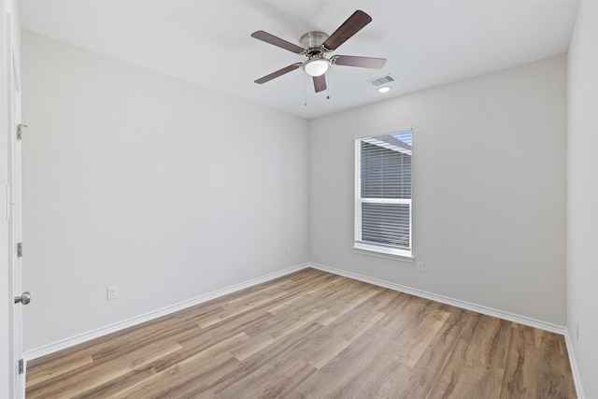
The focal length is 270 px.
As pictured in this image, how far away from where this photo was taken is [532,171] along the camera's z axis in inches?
105

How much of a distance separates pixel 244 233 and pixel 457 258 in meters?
2.67

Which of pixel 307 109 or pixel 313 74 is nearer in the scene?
pixel 313 74

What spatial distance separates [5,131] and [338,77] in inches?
108

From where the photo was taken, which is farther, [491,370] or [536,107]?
[536,107]

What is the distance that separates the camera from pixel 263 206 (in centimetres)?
399

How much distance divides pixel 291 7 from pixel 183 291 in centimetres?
298

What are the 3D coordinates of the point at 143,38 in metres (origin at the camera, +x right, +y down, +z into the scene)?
(-1.31, -1.36, 2.28)

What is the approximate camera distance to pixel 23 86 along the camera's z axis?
2139 mm

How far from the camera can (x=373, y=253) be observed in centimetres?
390

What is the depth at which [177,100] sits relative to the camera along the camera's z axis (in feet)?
9.98

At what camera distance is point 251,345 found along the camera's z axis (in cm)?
238

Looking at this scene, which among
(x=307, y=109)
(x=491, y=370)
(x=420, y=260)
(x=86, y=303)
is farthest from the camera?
(x=307, y=109)

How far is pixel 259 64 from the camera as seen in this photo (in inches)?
106

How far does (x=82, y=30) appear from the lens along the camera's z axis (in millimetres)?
2172

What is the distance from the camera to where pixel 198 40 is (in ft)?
7.58

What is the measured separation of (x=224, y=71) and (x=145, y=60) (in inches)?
29.4

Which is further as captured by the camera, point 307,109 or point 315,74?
point 307,109

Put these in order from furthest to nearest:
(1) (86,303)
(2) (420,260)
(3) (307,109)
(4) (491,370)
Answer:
(3) (307,109) > (2) (420,260) > (1) (86,303) > (4) (491,370)

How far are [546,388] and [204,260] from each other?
128 inches

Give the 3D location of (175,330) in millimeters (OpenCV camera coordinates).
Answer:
(-1204, 1272, 2633)

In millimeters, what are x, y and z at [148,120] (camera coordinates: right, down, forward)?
(-1574, -828, 2824)

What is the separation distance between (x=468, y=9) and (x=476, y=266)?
2.48m
